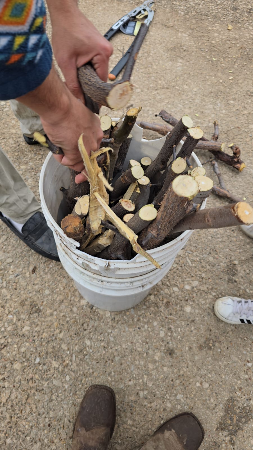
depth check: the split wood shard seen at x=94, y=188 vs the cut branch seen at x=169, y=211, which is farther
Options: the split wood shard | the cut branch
the split wood shard
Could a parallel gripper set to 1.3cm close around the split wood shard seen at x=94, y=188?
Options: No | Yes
No
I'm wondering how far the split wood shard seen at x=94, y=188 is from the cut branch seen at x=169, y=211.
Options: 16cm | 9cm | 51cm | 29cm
16cm
